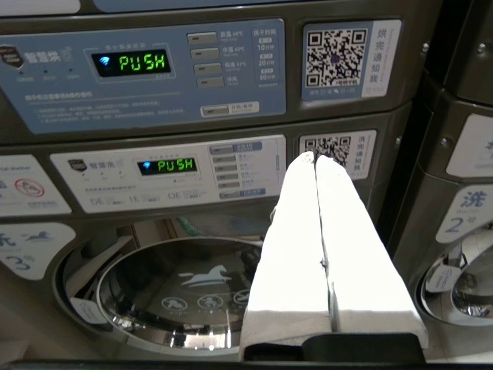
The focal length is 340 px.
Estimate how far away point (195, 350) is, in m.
0.810
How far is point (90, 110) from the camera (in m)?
0.368
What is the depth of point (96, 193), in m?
0.460
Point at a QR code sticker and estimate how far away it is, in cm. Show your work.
Position in the image: (335, 45)
Endpoints: (306, 58), (363, 58)
Apparent size = 363 - 306 = 57 px
True size ≈ 6.4 cm
Distance = focal length × true size / apparent size = 340 × 6.4 / 57 = 38.2 cm
